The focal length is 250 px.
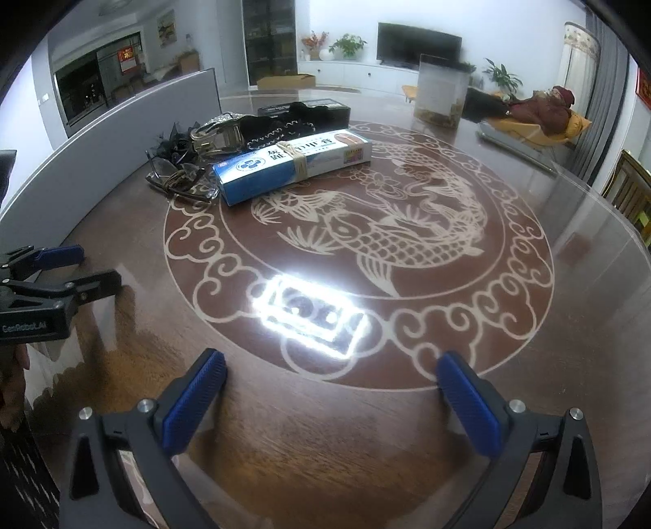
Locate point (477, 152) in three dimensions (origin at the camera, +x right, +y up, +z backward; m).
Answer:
(0.200, 0.172, -0.267)

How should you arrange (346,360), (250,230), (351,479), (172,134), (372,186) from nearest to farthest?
(351,479) → (346,360) → (250,230) → (372,186) → (172,134)

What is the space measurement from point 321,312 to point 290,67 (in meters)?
3.501

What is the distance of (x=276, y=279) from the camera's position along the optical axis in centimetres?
14.2

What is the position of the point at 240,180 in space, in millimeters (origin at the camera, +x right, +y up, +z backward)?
(-67, 73, -168)

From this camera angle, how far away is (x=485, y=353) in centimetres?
11.3

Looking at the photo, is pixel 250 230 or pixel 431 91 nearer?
pixel 250 230

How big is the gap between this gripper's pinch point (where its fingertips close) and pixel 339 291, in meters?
0.031

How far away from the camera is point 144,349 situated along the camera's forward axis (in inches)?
4.44

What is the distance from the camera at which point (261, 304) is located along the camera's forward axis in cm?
13.2

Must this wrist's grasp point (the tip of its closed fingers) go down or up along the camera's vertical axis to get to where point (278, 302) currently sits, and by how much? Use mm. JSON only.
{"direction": "up", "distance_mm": 24}

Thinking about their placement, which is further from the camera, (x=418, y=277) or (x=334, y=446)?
(x=418, y=277)

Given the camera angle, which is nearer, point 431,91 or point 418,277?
point 418,277

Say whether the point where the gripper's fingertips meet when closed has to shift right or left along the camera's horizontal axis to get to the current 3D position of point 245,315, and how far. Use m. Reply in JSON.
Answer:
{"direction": "left", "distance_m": 0.046}

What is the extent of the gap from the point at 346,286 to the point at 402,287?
3.3cm

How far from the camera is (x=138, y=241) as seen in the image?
165 millimetres

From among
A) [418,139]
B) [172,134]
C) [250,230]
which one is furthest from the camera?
[418,139]

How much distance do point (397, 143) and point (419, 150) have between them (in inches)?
1.09

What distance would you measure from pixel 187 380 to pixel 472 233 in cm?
20.0

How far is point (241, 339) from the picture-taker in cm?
12.0

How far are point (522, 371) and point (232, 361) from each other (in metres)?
0.159

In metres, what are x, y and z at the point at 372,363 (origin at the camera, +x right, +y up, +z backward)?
(0.020, -0.040, -0.113)

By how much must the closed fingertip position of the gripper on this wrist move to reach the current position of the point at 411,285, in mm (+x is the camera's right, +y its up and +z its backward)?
(46, 33, -10)

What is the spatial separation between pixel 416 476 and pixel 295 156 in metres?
0.222

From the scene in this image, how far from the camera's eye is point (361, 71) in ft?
6.711

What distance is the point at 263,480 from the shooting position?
0.261ft

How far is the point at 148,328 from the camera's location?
0.121 metres
